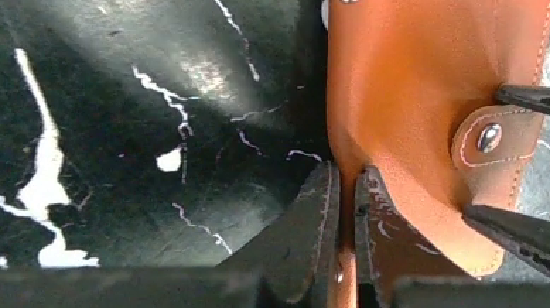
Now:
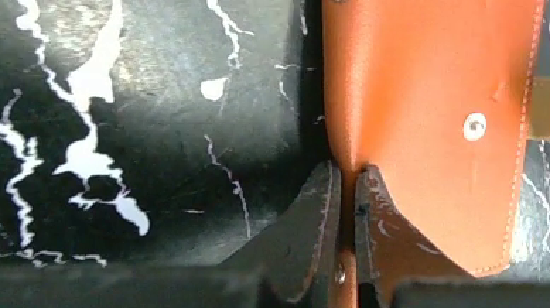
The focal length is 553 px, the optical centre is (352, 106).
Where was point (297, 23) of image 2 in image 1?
[246, 71]
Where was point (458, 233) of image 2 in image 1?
[457, 227]
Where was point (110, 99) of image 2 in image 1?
[67, 202]
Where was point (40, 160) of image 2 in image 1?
hidden
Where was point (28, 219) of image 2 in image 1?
out of view
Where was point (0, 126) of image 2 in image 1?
out of view
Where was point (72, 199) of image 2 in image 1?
hidden
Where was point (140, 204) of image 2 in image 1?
hidden
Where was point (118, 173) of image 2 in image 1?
[94, 261]
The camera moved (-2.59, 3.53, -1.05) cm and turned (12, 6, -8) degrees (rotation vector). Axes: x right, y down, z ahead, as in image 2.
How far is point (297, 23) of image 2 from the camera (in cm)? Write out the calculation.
Match in image 1: (246, 71)
Lens distortion: small
Corrected for the turn = (246, 71) rotated by (-12, -6, 8) degrees = (182, 169)
Shift in y = 169 − 23 = 146 px
Pixels from centre = 169 − 106 = 63 px
Depth = (focal length × move down − pixels from centre × move ahead) / shift = (553 × 3.53 − 63 × (-1.05)) / 146 = (1952.09 − (-66.15)) / 146 = 2018.24 / 146 = 13.8 cm
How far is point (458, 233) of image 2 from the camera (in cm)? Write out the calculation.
Match in image 1: (457, 227)
Lens distortion: small
Corrected for the turn = (457, 227) rotated by (-12, -6, 8) degrees = (376, 364)
Shift in y = 364 − 233 = 131 px
Pixels from centre = 364 − 106 = 258 px
Depth = (focal length × move down − pixels from centre × move ahead) / shift = (553 × 3.53 − 258 × (-1.05)) / 131 = (1952.09 − (-270.9)) / 131 = 2222.99 / 131 = 17.0 cm
